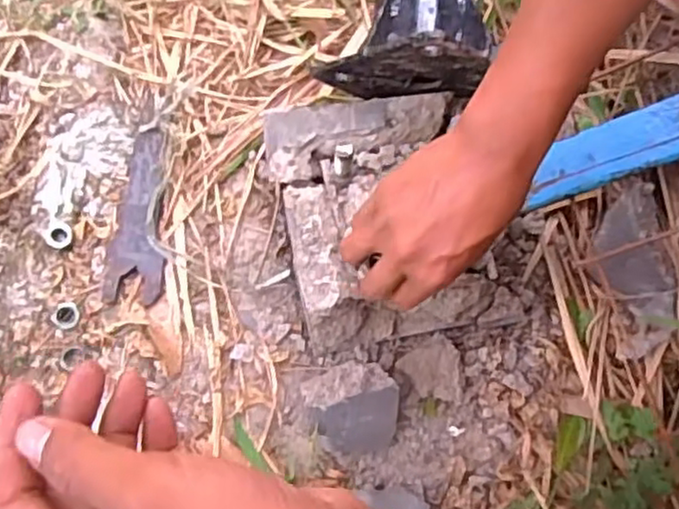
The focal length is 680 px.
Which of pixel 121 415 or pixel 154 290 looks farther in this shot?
pixel 154 290

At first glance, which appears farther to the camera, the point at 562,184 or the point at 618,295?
the point at 618,295

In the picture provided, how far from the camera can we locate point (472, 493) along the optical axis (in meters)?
0.659

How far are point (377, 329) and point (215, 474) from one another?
43.0 cm

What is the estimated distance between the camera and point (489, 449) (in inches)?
26.25

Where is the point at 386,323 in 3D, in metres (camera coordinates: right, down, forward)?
(0.044, 0.066, 0.637)

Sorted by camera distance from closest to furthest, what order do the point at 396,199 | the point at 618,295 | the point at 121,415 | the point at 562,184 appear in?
the point at 121,415 → the point at 396,199 → the point at 562,184 → the point at 618,295

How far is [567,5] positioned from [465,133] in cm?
9.4

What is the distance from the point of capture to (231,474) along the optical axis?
0.220 m

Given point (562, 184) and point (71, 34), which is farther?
point (71, 34)

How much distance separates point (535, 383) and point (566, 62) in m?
0.380

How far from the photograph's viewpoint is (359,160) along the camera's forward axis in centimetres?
61.3

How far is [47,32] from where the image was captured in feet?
2.268

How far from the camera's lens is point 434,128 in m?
0.614

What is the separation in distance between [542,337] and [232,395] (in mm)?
311

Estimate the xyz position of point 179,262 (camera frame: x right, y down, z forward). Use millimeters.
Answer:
(-155, 8, 656)

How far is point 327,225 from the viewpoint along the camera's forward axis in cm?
59.3

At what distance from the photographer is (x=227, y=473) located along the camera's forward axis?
22.0 cm

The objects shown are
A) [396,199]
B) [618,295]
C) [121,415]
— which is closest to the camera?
[121,415]

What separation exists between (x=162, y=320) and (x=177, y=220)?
0.334 feet

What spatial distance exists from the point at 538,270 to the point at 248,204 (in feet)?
0.990

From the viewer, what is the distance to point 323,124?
1.988 feet

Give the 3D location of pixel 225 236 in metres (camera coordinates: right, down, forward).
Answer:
(-0.116, -0.018, 0.683)
